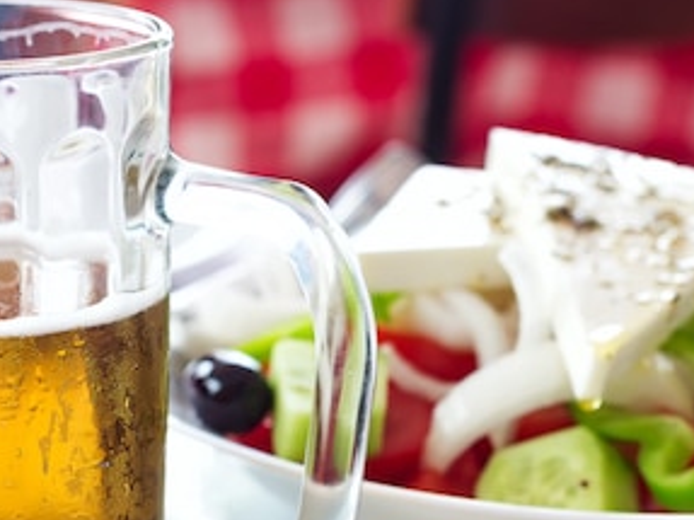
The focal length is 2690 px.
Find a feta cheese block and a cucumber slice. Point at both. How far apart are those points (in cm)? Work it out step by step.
Feta cheese block: pixel (617, 243), depth ~ 68.0 cm
Cucumber slice: pixel (562, 472), depth ~ 63.5 cm
Offset in the image plane ~ 6.1 cm
Depth offset = 68.0 - 63.5 = 4.5 cm
Distance = sqrt(offset in the image plane**2 + depth offset**2) = sqrt(6.1**2 + 4.5**2) = 7.6 cm
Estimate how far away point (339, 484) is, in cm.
55.5
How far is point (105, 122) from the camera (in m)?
0.53
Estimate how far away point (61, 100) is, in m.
0.53
